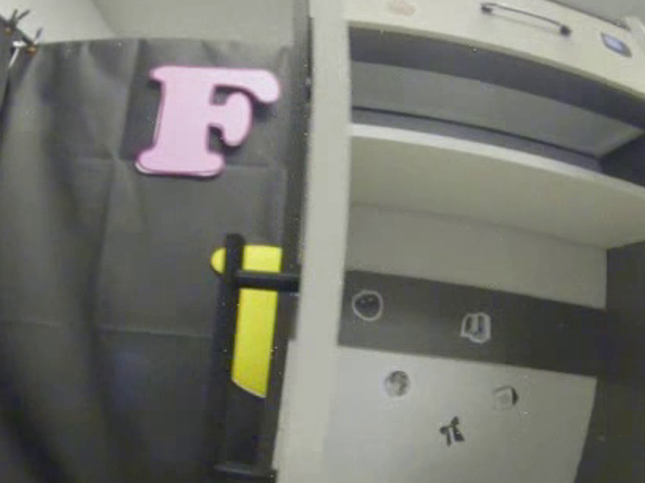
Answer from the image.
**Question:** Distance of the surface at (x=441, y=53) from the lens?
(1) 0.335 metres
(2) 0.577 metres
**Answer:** (2) 0.577 metres

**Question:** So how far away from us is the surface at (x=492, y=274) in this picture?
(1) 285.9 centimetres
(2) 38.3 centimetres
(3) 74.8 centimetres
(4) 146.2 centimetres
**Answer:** (3) 74.8 centimetres

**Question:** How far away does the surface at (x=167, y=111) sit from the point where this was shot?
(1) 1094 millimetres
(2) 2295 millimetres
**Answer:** (1) 1094 millimetres

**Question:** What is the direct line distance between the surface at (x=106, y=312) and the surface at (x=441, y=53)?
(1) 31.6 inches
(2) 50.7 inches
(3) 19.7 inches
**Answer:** (1) 31.6 inches

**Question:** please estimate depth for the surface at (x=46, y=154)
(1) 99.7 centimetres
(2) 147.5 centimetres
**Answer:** (1) 99.7 centimetres

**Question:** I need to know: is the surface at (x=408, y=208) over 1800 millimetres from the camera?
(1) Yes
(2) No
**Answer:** (2) No

